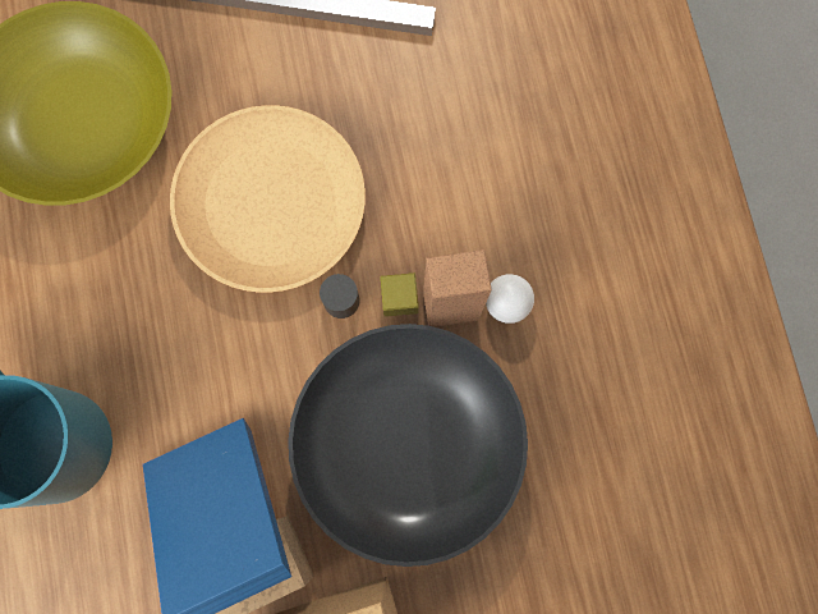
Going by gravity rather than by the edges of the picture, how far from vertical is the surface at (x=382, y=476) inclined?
~90°

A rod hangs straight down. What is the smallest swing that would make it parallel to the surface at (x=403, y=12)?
~90°

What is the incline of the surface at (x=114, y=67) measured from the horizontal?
~29°

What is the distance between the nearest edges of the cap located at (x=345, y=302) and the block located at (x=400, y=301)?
~0.017 m

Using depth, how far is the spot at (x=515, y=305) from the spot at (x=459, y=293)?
~0.087 m

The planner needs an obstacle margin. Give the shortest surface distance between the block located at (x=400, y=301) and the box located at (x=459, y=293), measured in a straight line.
~0.005 m

